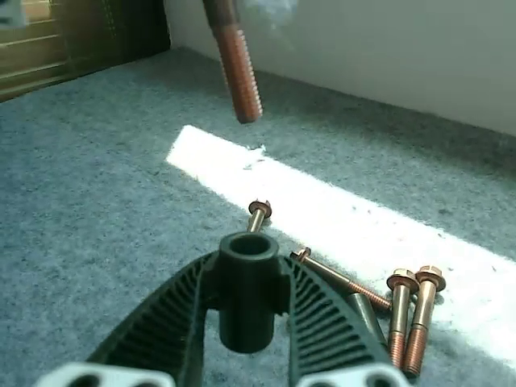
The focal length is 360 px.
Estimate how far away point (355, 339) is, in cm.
8.6
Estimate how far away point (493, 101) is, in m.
0.40
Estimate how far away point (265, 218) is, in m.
0.31
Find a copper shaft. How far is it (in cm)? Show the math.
Location: (380, 302)
Edge pixels: (294, 253), (389, 309)
Span in the image = √((389 − 294)² + (309 − 253)²) = 110 px
Real span ≈ 7.1 cm
Depth = focal length × real span / span in the image = 360 × 7.1 / 110 = 23.2 cm
